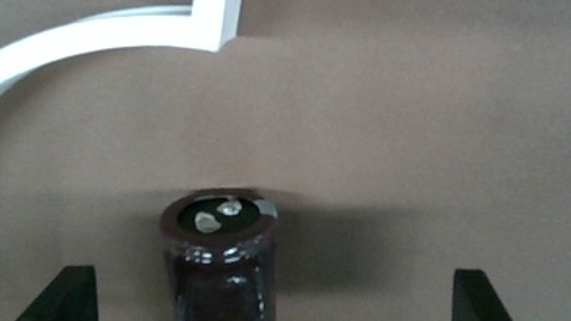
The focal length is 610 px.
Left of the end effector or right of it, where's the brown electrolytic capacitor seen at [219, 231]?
left

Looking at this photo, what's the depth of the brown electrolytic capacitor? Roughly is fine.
approx. 15 cm

